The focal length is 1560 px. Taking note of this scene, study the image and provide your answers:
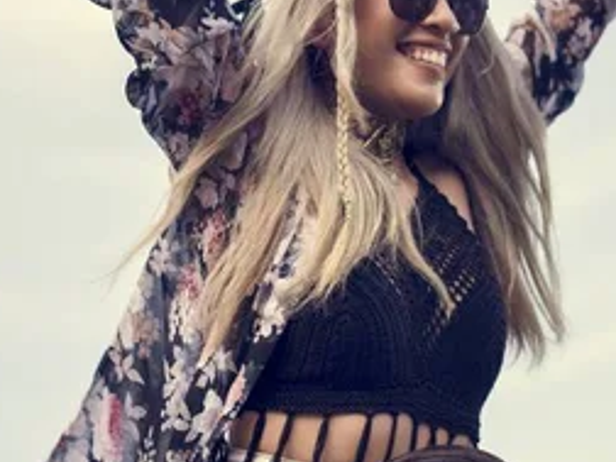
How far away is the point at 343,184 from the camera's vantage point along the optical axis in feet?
10.7

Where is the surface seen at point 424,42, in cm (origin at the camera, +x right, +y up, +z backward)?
(26, 42, -345)

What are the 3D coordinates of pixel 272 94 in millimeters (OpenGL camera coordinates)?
(-76, 294, -3342)

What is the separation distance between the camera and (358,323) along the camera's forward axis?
10.2 ft

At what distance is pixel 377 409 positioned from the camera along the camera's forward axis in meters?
3.06

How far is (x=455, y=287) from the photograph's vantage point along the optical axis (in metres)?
3.32

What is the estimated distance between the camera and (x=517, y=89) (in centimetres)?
380

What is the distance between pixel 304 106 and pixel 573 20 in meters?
1.07

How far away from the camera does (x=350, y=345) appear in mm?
3091

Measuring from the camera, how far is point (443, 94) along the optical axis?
366cm

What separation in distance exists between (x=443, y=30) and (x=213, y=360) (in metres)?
0.91

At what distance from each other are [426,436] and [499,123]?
973mm

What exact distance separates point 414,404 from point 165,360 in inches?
21.3

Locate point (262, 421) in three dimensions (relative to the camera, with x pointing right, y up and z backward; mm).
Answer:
(-90, -378, -3105)

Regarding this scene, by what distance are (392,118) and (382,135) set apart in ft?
0.19

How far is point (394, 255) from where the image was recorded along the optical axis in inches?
127

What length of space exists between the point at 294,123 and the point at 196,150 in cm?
23

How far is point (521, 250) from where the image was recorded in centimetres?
366

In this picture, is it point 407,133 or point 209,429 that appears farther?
point 407,133
